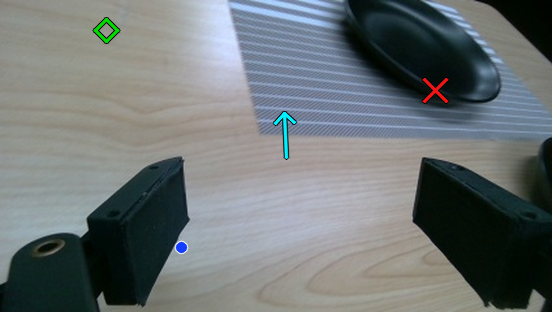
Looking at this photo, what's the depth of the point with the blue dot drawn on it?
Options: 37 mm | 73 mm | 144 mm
144 mm
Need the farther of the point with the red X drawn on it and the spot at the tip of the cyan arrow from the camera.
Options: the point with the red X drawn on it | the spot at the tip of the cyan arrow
the point with the red X drawn on it
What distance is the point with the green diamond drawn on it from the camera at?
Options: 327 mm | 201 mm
201 mm
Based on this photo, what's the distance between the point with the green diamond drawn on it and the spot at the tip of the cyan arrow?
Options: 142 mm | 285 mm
142 mm
